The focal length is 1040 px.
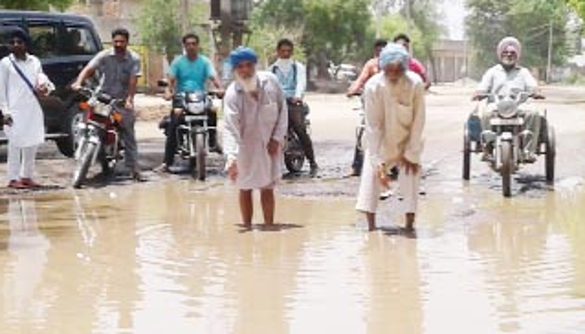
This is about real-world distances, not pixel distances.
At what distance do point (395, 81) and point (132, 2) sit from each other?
63.3 m

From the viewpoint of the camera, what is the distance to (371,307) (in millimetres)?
5895

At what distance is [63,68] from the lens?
48.0 feet

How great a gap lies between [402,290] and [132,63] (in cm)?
703

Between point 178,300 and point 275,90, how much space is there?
126 inches

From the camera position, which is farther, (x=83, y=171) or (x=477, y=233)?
(x=83, y=171)

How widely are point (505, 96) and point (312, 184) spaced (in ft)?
8.35

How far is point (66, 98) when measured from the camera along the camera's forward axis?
14.6 m

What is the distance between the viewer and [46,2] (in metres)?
29.4

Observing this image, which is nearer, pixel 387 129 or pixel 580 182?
pixel 387 129

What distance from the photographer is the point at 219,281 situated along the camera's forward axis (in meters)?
6.71

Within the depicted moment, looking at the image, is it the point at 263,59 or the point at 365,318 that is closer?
the point at 365,318

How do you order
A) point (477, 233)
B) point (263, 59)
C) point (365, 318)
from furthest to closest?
point (263, 59)
point (477, 233)
point (365, 318)

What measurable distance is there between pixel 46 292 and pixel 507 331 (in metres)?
2.84

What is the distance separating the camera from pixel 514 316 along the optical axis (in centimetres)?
562

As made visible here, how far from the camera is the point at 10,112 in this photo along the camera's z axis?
11.5 m

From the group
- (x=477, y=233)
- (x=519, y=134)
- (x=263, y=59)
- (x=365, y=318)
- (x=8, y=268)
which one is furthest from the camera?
(x=263, y=59)

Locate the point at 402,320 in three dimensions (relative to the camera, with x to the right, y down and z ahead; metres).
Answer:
(0.59, 0.83, 5.57)

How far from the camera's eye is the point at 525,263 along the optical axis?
7.21m

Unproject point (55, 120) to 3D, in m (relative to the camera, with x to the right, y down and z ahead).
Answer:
(-3.26, -0.64, 14.43)

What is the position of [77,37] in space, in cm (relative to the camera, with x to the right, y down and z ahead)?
(-309, -186, 1512)

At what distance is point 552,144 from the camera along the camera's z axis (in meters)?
11.7

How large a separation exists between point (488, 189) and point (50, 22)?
6794 mm
